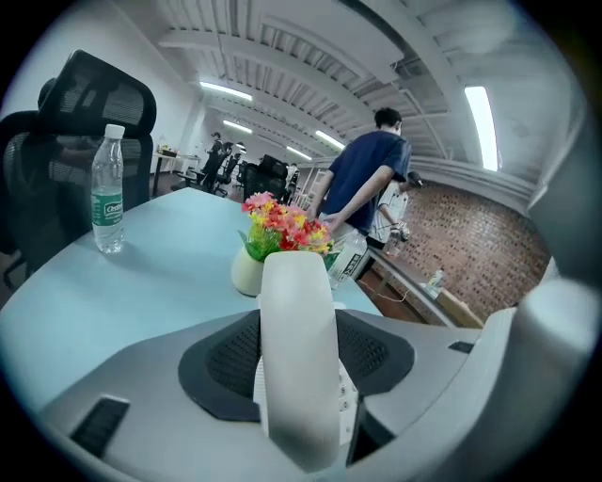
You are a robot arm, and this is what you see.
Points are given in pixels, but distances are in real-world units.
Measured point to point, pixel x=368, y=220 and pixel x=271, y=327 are 791 mm apart.
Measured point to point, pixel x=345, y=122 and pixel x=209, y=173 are 3280 mm apart.
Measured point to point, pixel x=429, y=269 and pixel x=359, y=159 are 2594 mm apart.
